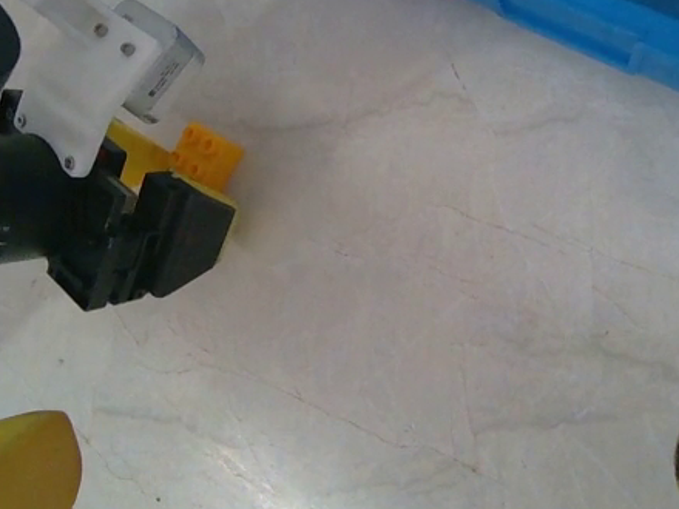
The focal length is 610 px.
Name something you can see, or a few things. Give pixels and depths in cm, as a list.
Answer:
- blue tray (574,8): 24.2 cm

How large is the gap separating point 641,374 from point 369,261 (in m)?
0.140

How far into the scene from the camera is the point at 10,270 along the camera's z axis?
1.415 feet

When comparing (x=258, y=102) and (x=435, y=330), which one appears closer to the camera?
(x=435, y=330)

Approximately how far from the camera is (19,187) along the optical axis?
25.0 cm

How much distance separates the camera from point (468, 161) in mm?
308

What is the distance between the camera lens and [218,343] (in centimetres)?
35.5

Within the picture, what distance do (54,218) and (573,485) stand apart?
25.6 centimetres

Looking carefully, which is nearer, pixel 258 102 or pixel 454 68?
pixel 454 68

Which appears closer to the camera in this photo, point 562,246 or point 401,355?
point 562,246

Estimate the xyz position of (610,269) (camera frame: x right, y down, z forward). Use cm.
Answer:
(12.5, 0.7, 27.4)

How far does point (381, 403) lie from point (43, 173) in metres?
0.190

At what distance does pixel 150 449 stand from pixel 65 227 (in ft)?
0.505

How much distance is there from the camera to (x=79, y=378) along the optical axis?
392 mm

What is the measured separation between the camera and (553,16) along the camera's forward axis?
10.32 inches

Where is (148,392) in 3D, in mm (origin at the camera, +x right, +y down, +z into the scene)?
(-112, 81, 369)

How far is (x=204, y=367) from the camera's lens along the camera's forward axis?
35.6 cm

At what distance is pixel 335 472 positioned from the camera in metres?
0.316
